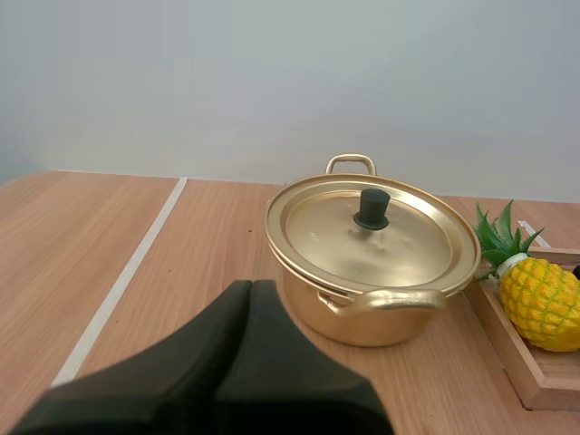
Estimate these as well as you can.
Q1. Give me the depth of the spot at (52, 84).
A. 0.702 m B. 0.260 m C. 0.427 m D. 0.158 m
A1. C

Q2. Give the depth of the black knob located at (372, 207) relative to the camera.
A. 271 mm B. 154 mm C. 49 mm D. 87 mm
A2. A

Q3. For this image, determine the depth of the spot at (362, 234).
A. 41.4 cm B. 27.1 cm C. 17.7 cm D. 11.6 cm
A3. B

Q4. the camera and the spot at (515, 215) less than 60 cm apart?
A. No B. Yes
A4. B

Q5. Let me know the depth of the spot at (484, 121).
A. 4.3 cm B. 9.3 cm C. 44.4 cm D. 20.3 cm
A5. C

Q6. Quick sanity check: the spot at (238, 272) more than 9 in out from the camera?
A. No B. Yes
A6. B

